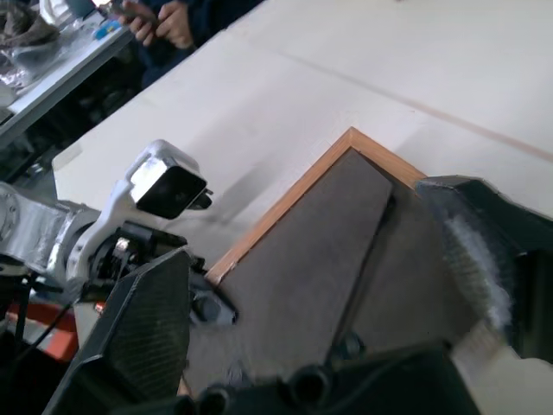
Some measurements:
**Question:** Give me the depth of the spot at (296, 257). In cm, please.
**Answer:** 20.6

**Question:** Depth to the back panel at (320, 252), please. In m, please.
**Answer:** 0.202

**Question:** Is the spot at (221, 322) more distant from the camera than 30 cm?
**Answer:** No.

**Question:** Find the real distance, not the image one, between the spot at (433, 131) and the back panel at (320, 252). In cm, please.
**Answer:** 17.4

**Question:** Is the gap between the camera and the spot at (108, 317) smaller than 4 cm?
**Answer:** No.

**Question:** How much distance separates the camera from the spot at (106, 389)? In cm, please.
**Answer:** 6.5

